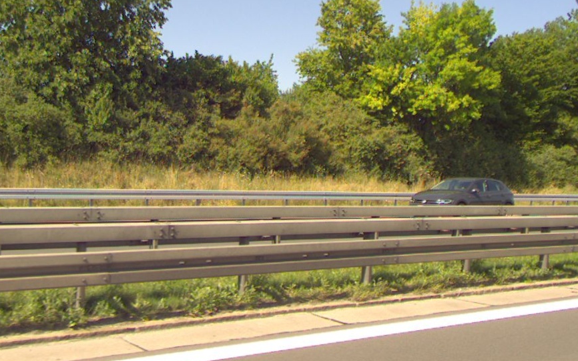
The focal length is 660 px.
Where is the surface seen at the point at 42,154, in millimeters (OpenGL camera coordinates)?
(-9588, 979, -24437)

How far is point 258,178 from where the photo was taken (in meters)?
29.6

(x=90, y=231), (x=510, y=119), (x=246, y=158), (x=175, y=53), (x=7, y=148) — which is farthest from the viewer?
(x=510, y=119)

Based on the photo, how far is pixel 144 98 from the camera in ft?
95.1

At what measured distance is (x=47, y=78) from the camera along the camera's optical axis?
26.1 meters

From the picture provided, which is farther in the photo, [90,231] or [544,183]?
[544,183]

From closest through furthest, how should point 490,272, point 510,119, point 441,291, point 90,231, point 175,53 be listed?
point 90,231 < point 441,291 < point 490,272 < point 175,53 < point 510,119

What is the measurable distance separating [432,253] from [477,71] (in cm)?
3114

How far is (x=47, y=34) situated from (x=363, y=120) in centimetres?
1728

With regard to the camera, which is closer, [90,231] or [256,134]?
[90,231]

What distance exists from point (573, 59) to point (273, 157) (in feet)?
92.7

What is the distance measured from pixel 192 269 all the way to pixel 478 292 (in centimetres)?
421

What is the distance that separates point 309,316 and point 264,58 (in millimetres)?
56432

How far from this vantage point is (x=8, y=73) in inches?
1012

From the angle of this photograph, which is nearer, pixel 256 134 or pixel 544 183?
pixel 256 134

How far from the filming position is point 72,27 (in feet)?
88.9

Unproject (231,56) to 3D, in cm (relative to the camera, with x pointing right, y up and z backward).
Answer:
(-302, 619, -3415)

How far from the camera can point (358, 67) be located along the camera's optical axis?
1588 inches

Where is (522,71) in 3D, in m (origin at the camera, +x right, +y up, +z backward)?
(14.75, 6.83, -46.03)

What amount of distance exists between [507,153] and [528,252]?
33350mm

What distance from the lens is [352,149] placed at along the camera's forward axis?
35.7 metres

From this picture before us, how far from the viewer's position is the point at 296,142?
3258 cm

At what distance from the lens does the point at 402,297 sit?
845 centimetres
